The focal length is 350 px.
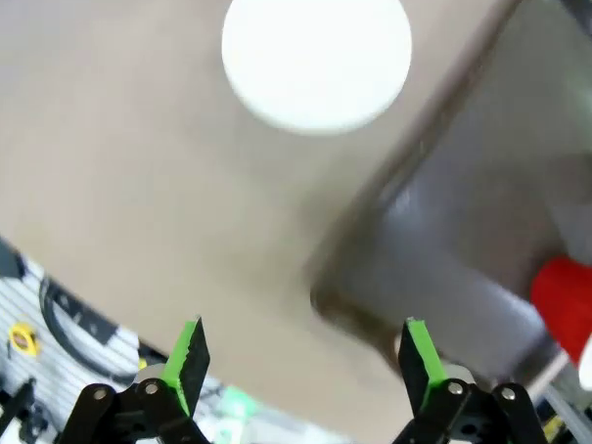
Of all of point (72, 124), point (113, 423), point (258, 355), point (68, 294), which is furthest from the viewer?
point (68, 294)

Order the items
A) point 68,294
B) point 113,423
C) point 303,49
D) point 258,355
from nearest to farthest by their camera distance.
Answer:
point 113,423, point 303,49, point 258,355, point 68,294

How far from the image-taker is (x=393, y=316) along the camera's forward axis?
0.990ft

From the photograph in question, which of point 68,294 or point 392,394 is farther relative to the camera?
point 68,294

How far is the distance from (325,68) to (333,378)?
277 millimetres

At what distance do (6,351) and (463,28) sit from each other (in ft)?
2.799

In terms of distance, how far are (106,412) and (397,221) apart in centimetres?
24.2

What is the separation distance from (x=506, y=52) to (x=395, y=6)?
0.118 meters

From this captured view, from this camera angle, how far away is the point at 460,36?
0.236 m

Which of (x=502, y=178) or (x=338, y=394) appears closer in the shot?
(x=502, y=178)

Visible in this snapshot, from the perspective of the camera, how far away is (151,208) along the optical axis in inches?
10.92

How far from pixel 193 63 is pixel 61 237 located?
19.9cm

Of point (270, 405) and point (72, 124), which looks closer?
point (72, 124)

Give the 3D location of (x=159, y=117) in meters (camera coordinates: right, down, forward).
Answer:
(-0.107, -0.082, 0.257)

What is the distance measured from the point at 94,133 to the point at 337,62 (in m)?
0.203

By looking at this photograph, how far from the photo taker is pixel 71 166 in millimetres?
266

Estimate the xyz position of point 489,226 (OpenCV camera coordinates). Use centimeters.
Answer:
(16.6, 0.3, 27.5)

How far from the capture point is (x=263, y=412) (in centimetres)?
50.8

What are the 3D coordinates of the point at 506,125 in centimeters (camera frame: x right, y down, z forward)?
(17.2, -8.0, 24.9)

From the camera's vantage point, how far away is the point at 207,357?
0.138 metres

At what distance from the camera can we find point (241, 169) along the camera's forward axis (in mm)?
269

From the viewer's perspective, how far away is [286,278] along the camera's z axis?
0.967 feet

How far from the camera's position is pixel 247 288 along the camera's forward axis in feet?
0.975
